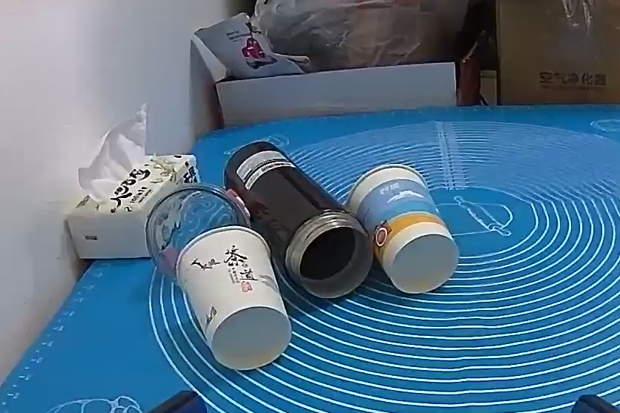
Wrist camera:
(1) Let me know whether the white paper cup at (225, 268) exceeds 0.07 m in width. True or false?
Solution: false
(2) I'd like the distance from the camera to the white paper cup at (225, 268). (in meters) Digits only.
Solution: 0.332
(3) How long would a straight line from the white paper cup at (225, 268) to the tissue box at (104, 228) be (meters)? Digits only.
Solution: 0.198
